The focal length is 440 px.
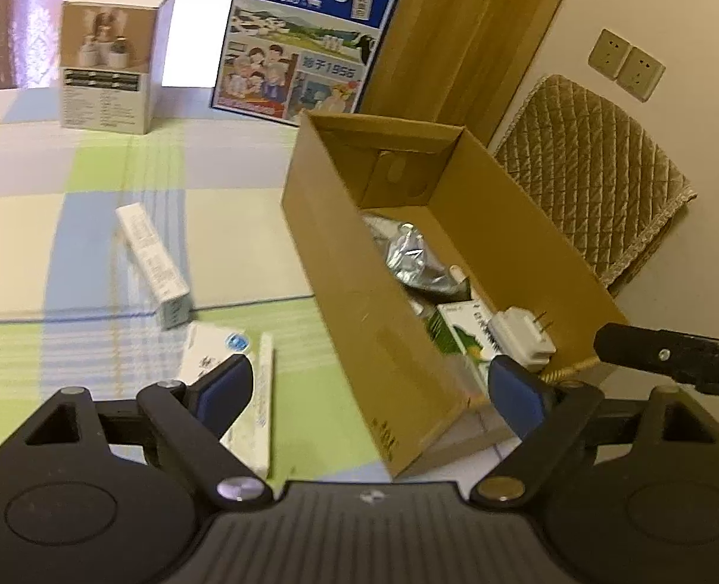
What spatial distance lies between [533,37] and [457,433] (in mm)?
916

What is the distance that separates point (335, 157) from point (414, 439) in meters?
0.312

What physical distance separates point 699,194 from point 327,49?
679 millimetres

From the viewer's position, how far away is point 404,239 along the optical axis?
1.508ft

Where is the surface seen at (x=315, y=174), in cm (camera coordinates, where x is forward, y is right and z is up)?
(39.7, -4.1, 10.7)

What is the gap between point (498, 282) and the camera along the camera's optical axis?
1.613ft

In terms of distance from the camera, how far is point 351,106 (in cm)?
61.8

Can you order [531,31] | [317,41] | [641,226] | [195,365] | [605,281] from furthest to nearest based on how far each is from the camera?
[531,31], [605,281], [641,226], [317,41], [195,365]

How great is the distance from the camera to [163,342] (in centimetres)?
34.9

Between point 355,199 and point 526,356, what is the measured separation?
0.273m

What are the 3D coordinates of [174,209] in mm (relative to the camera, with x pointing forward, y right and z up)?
(453, -203, 88)

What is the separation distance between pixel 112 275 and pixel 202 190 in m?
0.162

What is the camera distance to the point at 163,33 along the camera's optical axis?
0.463 metres

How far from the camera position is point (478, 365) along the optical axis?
0.390 metres

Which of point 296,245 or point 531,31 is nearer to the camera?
point 296,245

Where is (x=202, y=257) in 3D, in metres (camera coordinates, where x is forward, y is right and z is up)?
(0.422, -0.156, 0.032)

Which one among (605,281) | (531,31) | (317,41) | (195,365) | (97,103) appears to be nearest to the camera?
(195,365)

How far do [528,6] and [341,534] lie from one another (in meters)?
1.007

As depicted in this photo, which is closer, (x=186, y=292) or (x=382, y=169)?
(x=186, y=292)

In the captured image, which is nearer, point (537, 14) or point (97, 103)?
point (97, 103)

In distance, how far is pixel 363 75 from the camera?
1.908 ft

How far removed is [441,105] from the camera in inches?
35.02

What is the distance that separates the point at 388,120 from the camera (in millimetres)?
460
